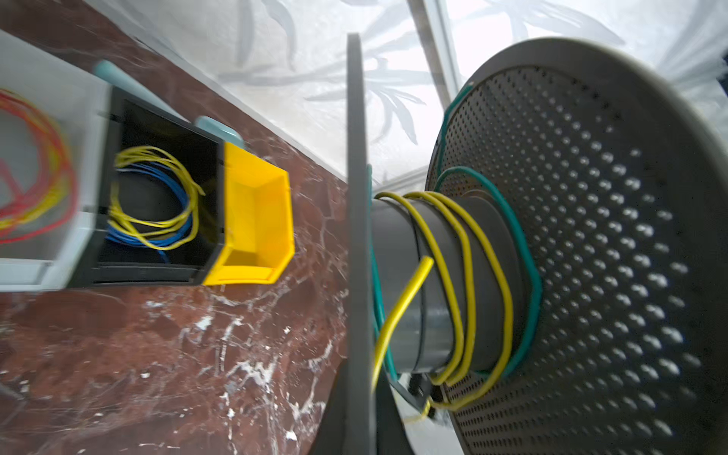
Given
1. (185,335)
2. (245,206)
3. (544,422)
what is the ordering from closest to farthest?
(544,422)
(185,335)
(245,206)

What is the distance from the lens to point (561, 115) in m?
0.082

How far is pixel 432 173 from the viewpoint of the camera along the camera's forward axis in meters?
0.193

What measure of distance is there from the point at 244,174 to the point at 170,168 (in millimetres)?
107

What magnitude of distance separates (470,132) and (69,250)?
319mm

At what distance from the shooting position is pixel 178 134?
317 millimetres

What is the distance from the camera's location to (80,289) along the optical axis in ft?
0.839

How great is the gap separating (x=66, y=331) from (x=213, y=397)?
0.176 meters

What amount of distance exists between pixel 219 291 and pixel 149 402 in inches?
5.40

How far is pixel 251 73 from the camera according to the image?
0.483 meters

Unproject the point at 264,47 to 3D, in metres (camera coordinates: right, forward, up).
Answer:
(-0.171, 0.444, 0.292)

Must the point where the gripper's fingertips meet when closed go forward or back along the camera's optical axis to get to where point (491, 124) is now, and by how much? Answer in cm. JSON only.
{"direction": "forward", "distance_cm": 2.5}

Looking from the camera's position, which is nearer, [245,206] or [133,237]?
[133,237]

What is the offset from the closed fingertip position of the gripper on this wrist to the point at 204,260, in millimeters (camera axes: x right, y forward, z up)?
(-198, 227, 11)

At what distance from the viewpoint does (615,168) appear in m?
0.066

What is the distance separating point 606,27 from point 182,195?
0.795 m

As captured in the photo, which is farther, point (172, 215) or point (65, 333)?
point (172, 215)

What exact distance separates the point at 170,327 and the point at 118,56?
0.337 m

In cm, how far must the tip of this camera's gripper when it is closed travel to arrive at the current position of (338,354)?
55.3

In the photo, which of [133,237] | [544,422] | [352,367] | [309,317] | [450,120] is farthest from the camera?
[309,317]

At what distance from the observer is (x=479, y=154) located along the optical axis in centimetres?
12.9

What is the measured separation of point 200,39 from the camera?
1.364ft

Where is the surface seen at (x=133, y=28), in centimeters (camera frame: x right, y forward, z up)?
(-32.8, 36.5, 26.5)

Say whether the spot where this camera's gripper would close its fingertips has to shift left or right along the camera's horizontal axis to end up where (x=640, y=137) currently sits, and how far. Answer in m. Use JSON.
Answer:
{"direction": "right", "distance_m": 0.065}

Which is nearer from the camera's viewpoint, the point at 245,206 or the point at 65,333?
the point at 65,333

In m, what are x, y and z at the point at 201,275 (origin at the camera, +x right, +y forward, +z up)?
(-0.204, 0.322, -0.058)

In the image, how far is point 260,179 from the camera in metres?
0.456
